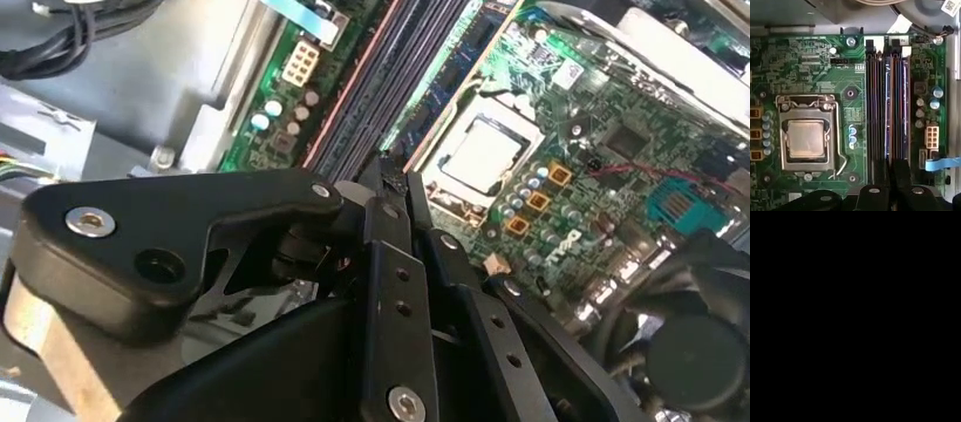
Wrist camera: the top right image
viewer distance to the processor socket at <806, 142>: 25.3 cm
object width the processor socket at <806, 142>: 5.0 cm
